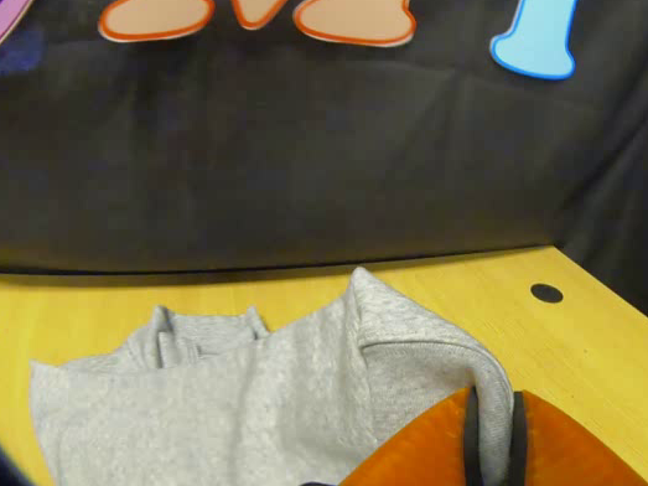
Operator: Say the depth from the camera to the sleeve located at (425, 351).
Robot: approximately 14.2 centimetres
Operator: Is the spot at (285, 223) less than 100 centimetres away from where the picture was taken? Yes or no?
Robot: yes
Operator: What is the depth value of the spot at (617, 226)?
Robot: approximately 60.0 centimetres
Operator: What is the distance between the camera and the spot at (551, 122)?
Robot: approximately 46.6 centimetres
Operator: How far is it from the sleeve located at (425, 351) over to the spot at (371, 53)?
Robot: approximately 36.1 centimetres
